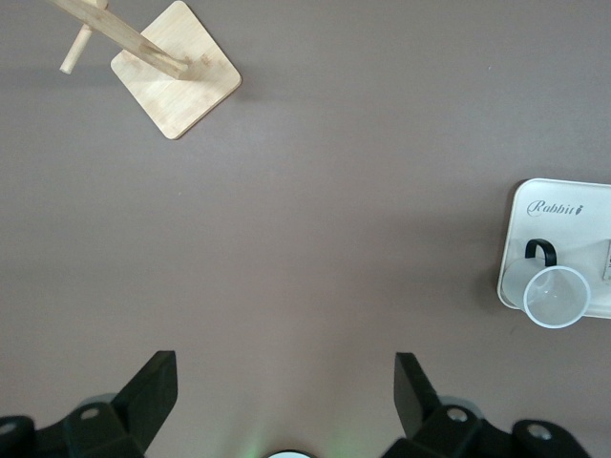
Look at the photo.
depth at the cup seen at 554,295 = 602 millimetres
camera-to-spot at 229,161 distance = 625 millimetres
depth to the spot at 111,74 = 615 millimetres
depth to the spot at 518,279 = 574 millimetres
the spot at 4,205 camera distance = 660 millimetres
